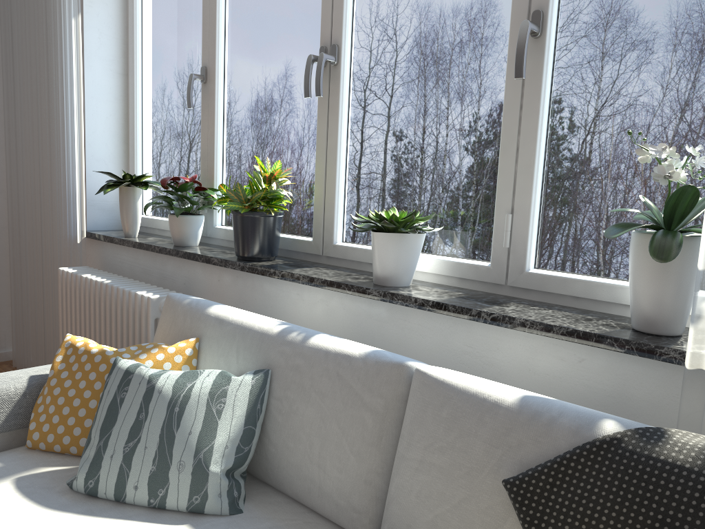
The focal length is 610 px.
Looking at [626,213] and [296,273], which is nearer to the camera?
[626,213]

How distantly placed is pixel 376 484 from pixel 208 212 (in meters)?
1.73

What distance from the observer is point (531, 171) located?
65.9 inches

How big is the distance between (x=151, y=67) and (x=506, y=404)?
8.65ft

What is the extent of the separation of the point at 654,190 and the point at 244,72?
1.72 metres

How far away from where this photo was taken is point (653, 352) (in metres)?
1.26

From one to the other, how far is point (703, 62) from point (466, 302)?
79 centimetres

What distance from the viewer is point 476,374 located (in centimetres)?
159

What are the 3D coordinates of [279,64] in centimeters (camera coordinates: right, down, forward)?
(-29, -83, 241)

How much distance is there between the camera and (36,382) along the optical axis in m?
1.81

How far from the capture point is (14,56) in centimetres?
342

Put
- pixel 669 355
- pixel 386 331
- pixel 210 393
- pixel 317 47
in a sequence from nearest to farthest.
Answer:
pixel 669 355 < pixel 210 393 < pixel 386 331 < pixel 317 47

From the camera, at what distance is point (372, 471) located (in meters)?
1.35

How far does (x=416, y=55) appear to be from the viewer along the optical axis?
1955mm

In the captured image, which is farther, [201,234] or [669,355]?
[201,234]

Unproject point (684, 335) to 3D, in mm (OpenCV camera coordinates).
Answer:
(738, 133, 1359)

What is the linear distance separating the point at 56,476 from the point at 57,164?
2.04 m

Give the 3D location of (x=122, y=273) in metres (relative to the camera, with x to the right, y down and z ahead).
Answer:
(-1.09, -0.01, 2.90)

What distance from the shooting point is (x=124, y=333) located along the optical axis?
96.4 inches

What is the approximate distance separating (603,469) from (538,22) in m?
1.16

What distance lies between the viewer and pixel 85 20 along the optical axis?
298 centimetres

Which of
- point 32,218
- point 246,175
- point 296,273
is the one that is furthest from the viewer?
point 32,218

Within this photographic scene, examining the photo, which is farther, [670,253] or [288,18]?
[288,18]
